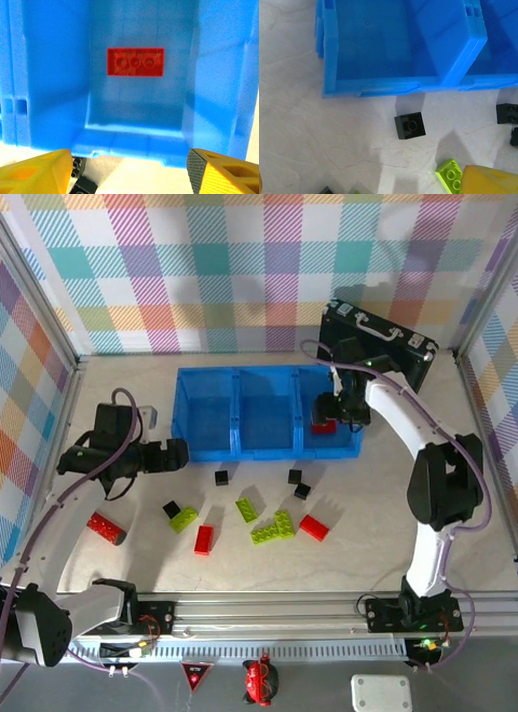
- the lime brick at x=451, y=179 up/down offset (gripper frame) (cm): down: 14.7
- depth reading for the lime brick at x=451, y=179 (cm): 27.6
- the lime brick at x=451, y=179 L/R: right
